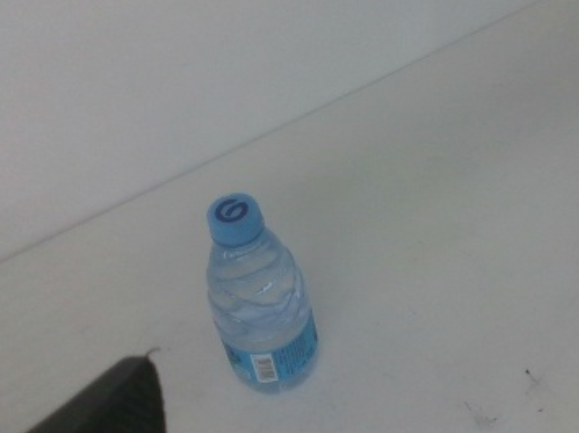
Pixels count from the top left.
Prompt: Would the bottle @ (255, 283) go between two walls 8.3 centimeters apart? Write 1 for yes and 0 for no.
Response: 1

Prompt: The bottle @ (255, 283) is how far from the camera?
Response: 462 millimeters

